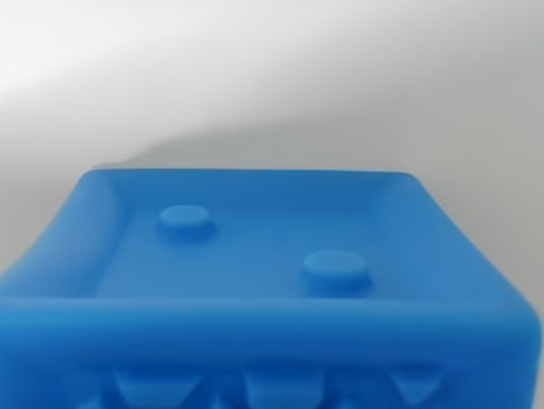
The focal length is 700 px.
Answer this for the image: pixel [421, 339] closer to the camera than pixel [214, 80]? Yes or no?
yes
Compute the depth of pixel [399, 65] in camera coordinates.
approximately 11.0 centimetres
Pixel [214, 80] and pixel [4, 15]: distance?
approximately 3.3 centimetres
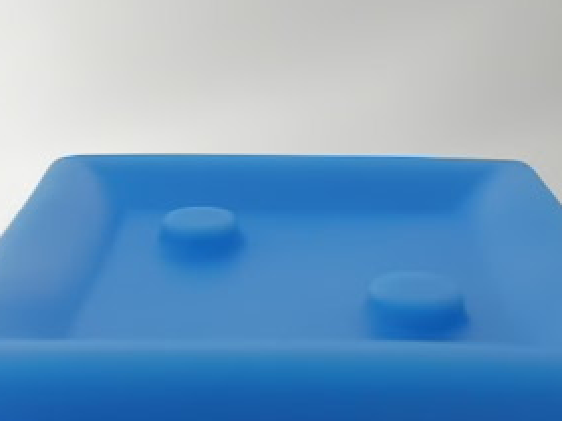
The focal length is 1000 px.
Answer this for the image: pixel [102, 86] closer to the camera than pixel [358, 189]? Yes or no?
no
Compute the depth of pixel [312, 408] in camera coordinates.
approximately 7.0 centimetres
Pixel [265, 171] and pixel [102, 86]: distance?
approximately 12.4 centimetres
